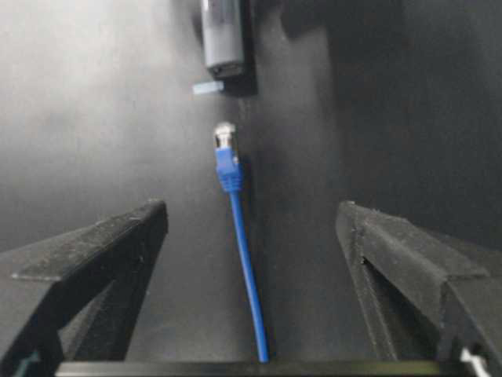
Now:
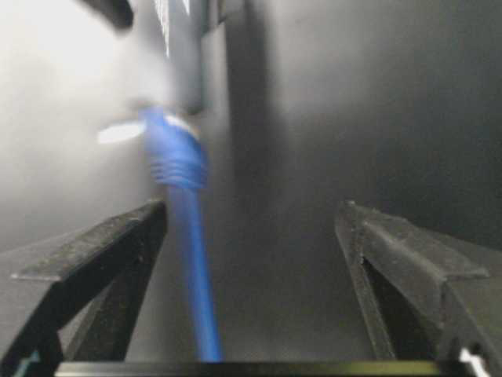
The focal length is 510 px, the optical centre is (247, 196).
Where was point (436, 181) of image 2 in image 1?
[452, 137]
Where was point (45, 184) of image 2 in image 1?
[132, 140]
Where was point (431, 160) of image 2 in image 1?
[449, 120]
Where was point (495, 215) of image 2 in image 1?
[500, 165]
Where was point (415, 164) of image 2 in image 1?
[435, 124]
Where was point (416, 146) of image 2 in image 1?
[436, 109]
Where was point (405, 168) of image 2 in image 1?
[426, 127]
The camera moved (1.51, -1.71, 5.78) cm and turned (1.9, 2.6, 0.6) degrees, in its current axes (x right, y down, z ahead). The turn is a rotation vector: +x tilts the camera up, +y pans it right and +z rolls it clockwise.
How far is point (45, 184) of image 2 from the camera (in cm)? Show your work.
Same point in image 1: (132, 140)
Lens distortion: small
With the camera's turn undone = (132, 140) rotated by (-1.9, -2.6, -0.6) degrees = (107, 158)
Shift in x = 107 − 45 = 62 px
Pixels from centre = 107 − 247 = -140 px
Depth = (focal length × move right − pixels from centre × move ahead) ÷ shift = (510 × 1.51 − (-140) × 5.78) ÷ 62 = (770.1 − (-809.2)) ÷ 62 = 1579.3 ÷ 62 = 25.5 cm
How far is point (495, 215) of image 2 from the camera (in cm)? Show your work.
Same point in image 1: (500, 165)
Lens distortion: small
With the camera's turn undone = (500, 165) rotated by (-1.9, -2.6, -0.6) degrees = (471, 180)
Shift in y = 180 − 215 = -35 px
Pixels from centre = 180 − 196 = -16 px
Depth = (focal length × move down − pixels from centre × move ahead) ÷ shift = (510 × (-1.71) − (-16) × 5.78) ÷ (-35) = (-872.1 − (-92.48)) ÷ (-35) = -779.62 ÷ (-35) = 22.3 cm
